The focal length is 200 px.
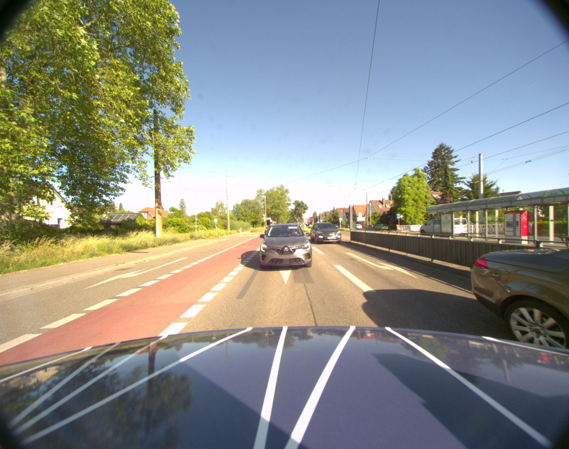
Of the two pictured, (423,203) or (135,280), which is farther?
(423,203)

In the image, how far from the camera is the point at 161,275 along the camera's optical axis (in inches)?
278

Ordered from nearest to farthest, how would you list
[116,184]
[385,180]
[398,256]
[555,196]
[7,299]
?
[7,299]
[398,256]
[555,196]
[116,184]
[385,180]

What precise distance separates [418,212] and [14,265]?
4927 cm

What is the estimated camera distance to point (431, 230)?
72.8 feet

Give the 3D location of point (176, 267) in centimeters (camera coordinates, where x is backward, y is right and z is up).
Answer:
(-850, -464, -172)

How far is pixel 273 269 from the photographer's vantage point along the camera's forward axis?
7336 millimetres

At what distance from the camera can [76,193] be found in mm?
12830

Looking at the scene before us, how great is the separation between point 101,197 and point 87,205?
2.55m

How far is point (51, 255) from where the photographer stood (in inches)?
329

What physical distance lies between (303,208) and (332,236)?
1864 inches

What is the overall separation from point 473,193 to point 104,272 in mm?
64099

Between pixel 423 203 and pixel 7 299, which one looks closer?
pixel 7 299

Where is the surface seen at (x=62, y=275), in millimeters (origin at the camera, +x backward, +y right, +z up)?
(-6913, -7732, -1682)

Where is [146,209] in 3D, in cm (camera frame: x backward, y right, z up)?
(-6445, -4492, 558)

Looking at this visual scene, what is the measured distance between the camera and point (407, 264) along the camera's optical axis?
7.63 m

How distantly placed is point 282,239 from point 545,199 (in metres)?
13.6

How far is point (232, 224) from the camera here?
123 feet

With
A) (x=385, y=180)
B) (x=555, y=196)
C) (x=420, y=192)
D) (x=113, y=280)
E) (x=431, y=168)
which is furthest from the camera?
(x=431, y=168)

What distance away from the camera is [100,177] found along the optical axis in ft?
36.2

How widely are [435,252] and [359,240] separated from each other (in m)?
6.86

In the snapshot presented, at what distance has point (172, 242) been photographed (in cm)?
1534

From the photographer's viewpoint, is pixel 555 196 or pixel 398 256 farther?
pixel 555 196
